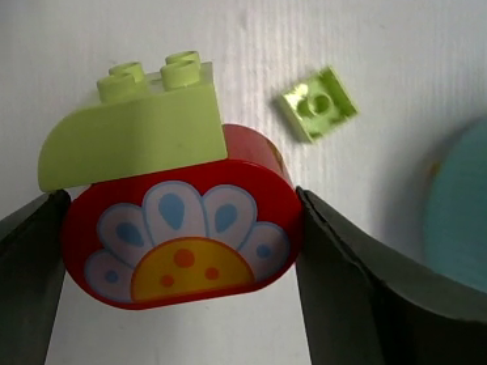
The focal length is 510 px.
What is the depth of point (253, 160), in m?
0.127
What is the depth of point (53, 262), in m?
0.128
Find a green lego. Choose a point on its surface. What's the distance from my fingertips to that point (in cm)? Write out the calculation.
Where the fingertips would meet: pixel (182, 202), depth ≈ 14.9 cm
Green lego: pixel (153, 123), depth ≈ 12.2 cm
Ahead = object depth − fingertip depth = 12.2 − 14.9 = -2.7 cm
Right of the fingertips ≈ -0.6 cm
Down from the fingertips ≈ -2.2 cm
Distance = √(ahead² + right² + down²) = √((-2.7)² + (-0.6)² + (-2.2)²) = 3.5 cm
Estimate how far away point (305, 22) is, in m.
0.297
